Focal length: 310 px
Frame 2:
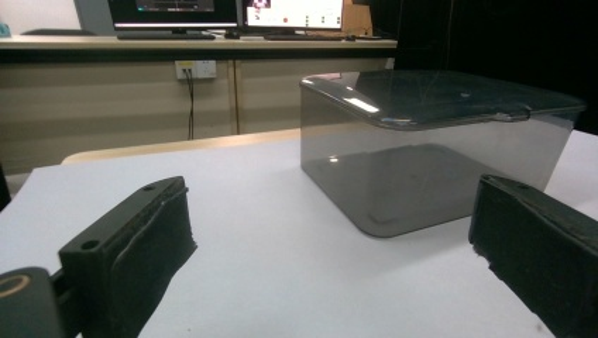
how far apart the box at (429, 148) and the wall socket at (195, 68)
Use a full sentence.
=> The distance from the box at (429, 148) to the wall socket at (195, 68) is 130.8 cm.
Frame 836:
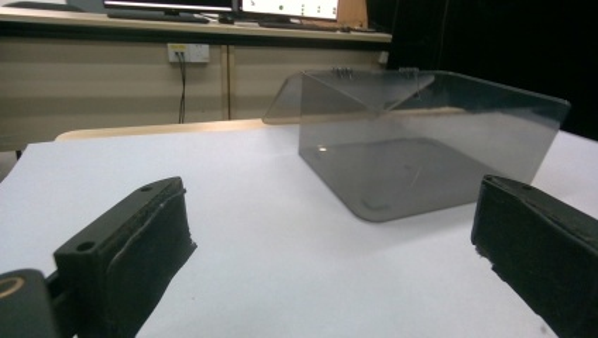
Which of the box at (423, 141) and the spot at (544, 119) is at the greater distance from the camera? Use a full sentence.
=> As for the box at (423, 141) and the spot at (544, 119), the farther away is the spot at (544, 119).
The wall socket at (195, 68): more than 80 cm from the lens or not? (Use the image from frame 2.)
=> Yes.
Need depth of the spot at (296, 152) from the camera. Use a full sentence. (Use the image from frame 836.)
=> By my estimate, the spot at (296, 152) is 37.8 cm from the camera.
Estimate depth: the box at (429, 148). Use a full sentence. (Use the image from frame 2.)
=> The box at (429, 148) is at a depth of 22.2 cm.
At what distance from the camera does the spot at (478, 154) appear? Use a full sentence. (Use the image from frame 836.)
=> The distance between the lens and the spot at (478, 154) is 27.3 cm.
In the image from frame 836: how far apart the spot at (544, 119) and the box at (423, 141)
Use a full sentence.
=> Taking depth into account, the spot at (544, 119) and the box at (423, 141) are 14.8 cm apart.
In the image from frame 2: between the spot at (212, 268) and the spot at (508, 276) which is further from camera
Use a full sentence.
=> Depth comparison of the spot at (212, 268) and the spot at (508, 276): the farther is the spot at (212, 268).
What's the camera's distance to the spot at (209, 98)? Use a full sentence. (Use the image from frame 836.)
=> The spot at (209, 98) sits 146.6 cm from the camera.
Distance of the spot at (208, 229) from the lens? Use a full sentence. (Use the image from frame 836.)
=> The spot at (208, 229) lies at roughly 24.3 cm from the camera.
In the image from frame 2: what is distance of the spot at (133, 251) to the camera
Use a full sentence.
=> The z-distance from the camera to the spot at (133, 251) is 6.5 cm.
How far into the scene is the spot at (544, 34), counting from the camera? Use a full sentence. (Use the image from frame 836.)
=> The z-distance from the camera to the spot at (544, 34) is 112.1 cm.
